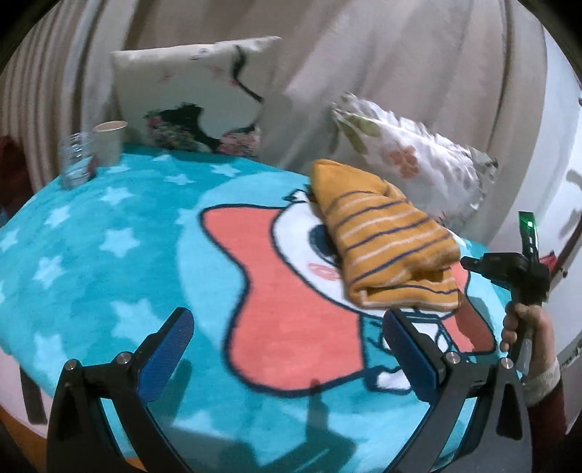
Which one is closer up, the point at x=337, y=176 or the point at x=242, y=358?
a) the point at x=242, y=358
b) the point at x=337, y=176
a
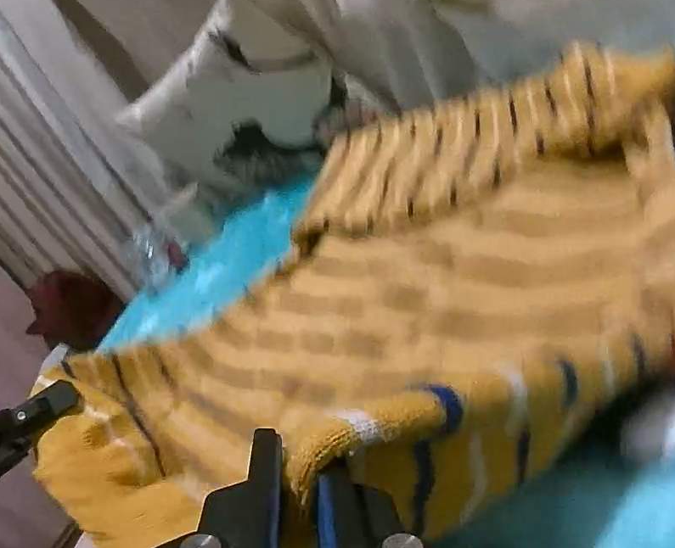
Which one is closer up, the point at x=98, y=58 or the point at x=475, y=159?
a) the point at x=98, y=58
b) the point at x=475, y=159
b
